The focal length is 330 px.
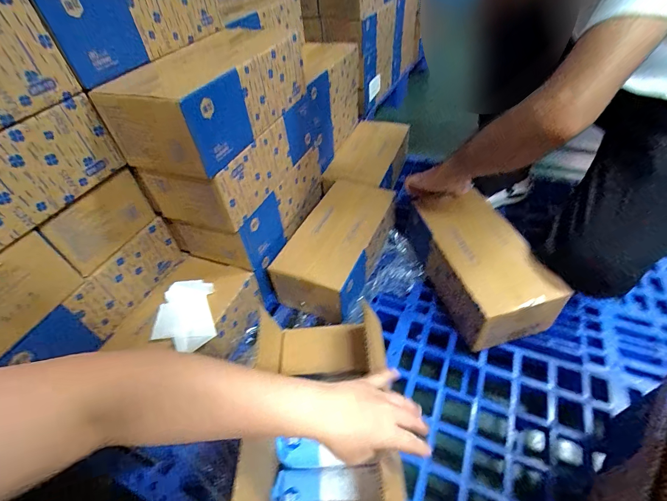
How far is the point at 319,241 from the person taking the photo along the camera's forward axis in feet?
2.350

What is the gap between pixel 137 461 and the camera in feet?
1.785

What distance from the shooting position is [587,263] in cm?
59.7

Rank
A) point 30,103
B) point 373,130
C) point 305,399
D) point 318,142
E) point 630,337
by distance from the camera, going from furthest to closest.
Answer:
point 373,130, point 318,142, point 630,337, point 30,103, point 305,399

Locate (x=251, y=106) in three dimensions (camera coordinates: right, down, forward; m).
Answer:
(-0.132, -0.232, 0.538)

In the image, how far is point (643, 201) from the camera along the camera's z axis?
21.46 inches

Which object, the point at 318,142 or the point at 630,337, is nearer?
the point at 630,337

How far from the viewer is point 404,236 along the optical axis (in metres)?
0.824

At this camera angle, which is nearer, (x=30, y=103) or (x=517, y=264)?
(x=30, y=103)

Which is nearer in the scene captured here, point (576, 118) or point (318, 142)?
point (576, 118)

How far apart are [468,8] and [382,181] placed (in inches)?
44.78

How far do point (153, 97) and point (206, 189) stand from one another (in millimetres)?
143

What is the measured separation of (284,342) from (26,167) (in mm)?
427

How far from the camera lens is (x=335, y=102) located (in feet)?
2.946

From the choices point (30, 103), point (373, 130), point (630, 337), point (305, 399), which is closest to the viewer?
point (305, 399)

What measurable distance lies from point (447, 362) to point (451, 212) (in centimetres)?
31.3

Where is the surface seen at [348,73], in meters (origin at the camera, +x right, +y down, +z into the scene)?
(0.040, -0.484, 0.911)

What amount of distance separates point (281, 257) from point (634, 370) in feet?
2.216

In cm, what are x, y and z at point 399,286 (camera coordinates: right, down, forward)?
(15.0, 8.2, 75.1)

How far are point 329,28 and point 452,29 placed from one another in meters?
0.638

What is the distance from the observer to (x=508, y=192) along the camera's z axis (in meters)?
0.887

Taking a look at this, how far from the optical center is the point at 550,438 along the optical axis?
0.544 metres

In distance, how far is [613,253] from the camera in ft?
1.895
